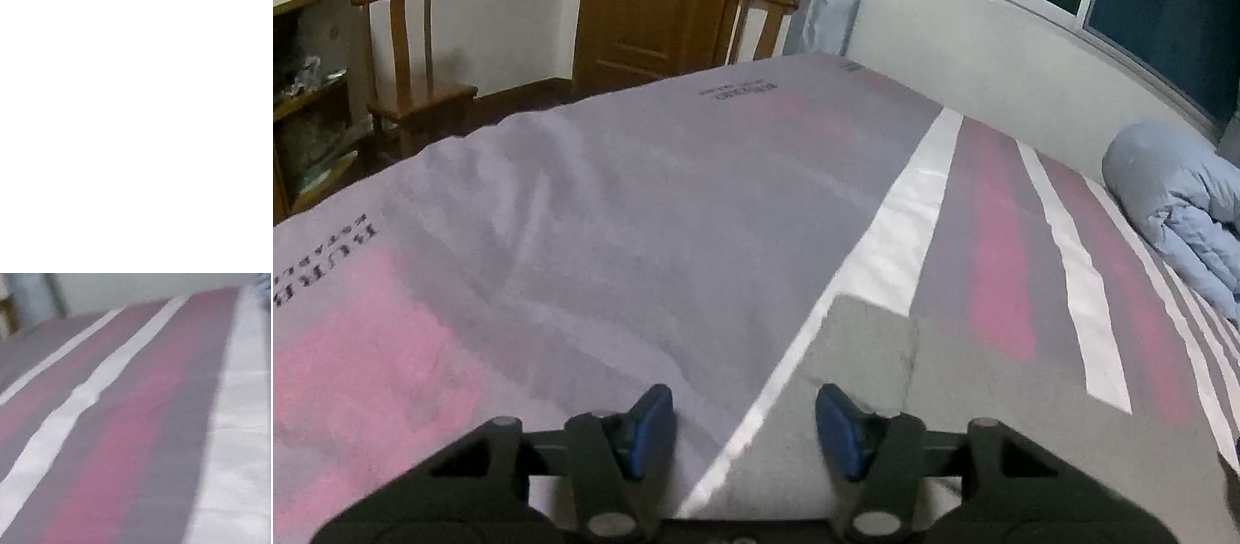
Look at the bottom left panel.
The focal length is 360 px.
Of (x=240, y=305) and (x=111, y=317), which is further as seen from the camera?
(x=111, y=317)

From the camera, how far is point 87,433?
361 millimetres

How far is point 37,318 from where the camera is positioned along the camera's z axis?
1509 mm

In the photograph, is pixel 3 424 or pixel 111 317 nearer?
pixel 3 424

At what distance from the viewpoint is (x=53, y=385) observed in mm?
546

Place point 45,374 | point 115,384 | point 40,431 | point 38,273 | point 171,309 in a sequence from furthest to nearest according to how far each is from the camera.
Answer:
point 38,273
point 171,309
point 45,374
point 115,384
point 40,431

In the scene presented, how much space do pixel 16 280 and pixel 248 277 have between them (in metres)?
0.97

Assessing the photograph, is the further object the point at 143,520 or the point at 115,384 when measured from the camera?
the point at 115,384

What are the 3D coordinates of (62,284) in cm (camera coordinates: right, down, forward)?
(-31.2, -57.9, 156.2)

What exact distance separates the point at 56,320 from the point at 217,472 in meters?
1.03

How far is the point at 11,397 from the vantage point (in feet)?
1.85

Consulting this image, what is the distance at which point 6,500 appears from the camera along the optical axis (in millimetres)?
293

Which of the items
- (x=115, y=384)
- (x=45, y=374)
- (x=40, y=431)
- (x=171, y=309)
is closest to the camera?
(x=40, y=431)

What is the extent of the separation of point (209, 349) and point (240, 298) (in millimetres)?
341

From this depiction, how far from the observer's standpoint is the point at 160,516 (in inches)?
8.94

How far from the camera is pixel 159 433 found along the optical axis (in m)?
0.32

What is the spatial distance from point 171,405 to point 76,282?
4.399 feet

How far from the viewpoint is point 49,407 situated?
46.5 cm

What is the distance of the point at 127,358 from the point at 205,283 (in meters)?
1.01

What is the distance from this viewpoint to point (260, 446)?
27.0 cm

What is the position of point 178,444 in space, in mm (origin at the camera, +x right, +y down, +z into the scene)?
(36, 30, 298)

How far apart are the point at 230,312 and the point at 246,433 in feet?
1.46

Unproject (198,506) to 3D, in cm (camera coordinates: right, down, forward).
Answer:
(4.2, 6.3, 22.7)
